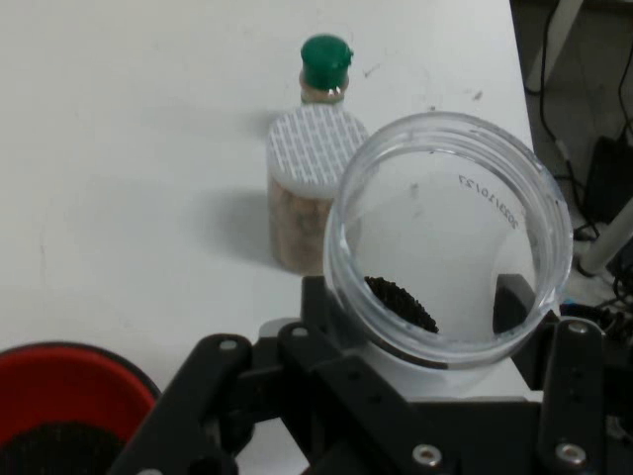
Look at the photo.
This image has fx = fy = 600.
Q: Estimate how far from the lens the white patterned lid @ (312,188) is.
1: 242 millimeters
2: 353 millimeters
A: 2
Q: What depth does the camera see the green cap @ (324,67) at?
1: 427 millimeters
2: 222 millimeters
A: 1
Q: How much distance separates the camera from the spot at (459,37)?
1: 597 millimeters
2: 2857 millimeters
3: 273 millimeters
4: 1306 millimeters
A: 1
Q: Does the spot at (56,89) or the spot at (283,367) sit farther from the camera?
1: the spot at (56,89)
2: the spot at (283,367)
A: 1
